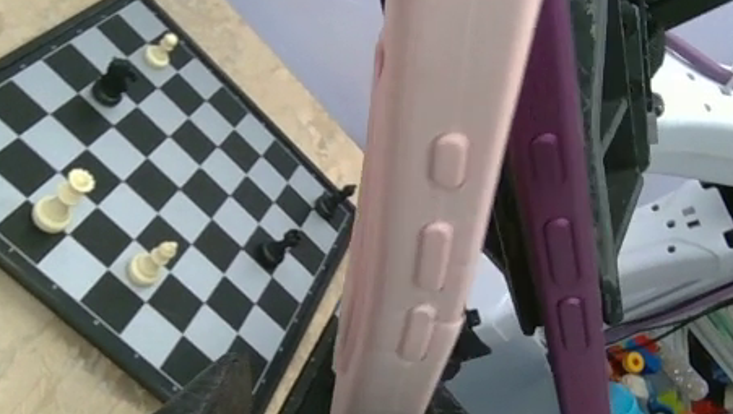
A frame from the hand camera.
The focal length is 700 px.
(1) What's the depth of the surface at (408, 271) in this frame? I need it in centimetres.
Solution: ~8.6 cm
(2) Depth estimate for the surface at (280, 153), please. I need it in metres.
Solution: ~0.691 m
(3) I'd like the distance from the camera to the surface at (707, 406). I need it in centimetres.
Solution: ~115.3 cm
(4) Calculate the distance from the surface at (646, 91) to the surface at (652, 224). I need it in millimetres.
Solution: ~323 mm
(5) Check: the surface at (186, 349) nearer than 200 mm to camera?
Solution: no
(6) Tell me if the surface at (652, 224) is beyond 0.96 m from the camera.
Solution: no
